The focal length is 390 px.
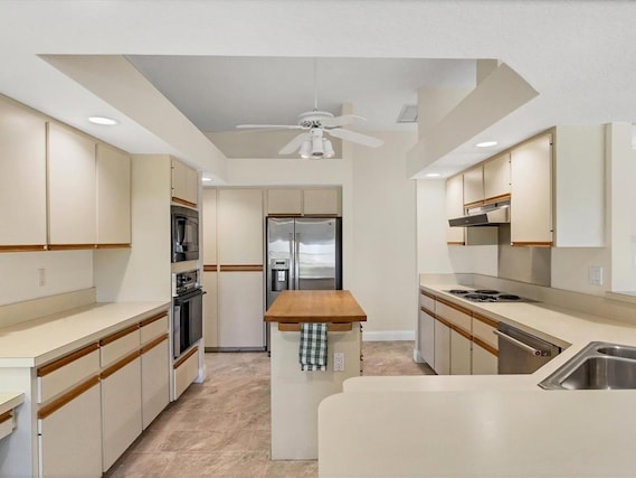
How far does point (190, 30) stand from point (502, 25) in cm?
107

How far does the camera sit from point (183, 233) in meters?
3.46

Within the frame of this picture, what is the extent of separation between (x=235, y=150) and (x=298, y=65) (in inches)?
85.2

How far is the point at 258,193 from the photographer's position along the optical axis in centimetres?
478

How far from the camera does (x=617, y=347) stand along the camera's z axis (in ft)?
5.85

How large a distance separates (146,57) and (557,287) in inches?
149

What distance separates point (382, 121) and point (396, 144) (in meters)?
0.50

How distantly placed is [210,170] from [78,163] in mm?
1489

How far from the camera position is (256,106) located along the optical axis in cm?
450

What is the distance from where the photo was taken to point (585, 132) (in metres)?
2.44

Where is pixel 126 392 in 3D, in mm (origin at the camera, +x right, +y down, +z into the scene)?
(-1206, 966, 2418)

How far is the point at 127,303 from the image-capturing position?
308 centimetres

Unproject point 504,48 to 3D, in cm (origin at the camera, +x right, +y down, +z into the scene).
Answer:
(71, -72, 147)

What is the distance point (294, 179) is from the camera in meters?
4.52

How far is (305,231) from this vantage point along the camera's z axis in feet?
15.3

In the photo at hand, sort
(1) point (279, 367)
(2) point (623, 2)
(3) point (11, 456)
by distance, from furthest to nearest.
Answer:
(1) point (279, 367)
(3) point (11, 456)
(2) point (623, 2)

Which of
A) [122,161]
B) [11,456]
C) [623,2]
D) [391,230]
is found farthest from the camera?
[391,230]

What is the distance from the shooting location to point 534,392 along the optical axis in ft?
3.78

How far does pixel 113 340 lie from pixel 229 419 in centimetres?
123

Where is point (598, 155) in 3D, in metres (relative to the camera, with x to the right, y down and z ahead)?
(1.76, -0.53, 2.44)

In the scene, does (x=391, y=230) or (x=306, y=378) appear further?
(x=391, y=230)

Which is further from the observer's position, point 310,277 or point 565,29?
point 310,277

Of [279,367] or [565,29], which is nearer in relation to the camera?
[565,29]
